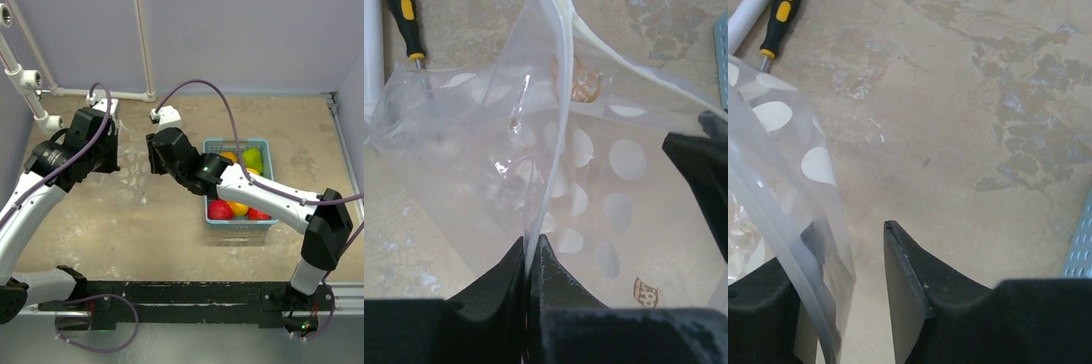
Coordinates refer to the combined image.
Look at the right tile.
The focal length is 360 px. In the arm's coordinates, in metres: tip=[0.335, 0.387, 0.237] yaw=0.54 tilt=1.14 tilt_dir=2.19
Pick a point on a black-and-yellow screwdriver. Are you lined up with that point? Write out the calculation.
Black-and-yellow screwdriver: pixel (778, 14)
Going straight down, the gripper lands at: (895, 264)
Error right in the picture ≈ -0.119 m
Error up in the picture ≈ 0.273 m
Picture right, in the arm's axes = (cos(yaw), sin(yaw)) = (cos(0.54), sin(0.54)) = (0.858, 0.514)
Picture up, in the arm's axes = (-sin(yaw), cos(yaw)) = (-0.514, 0.858)
Move = error right × picture right + error up × picture up = -0.119 × (0.858, 0.514) + 0.273 × (-0.514, 0.858) = (-0.242, 0.173) m
Target = tip + move = (0.335, 0.387) + (-0.242, 0.173) = (0.093, 0.560) m
Length of the move = √((-0.242)² + 0.173²) = 0.297 m
Lined up (within 0.02 m)? 0.297 ≥ 0.02, so no
